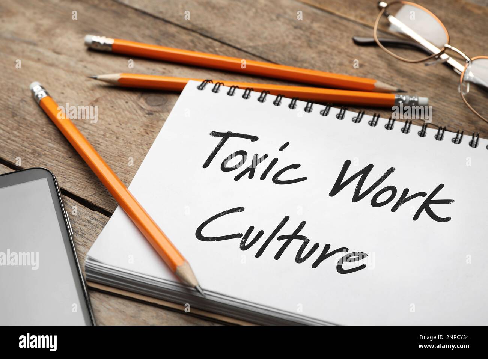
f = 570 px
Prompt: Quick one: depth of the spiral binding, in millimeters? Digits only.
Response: 300

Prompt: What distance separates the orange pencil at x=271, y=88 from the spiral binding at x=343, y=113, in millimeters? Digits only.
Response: 43

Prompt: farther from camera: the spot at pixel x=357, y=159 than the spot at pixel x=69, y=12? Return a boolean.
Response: False

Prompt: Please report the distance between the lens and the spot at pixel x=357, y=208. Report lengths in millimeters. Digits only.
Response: 271

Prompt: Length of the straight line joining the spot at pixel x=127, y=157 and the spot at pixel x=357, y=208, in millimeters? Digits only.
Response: 121

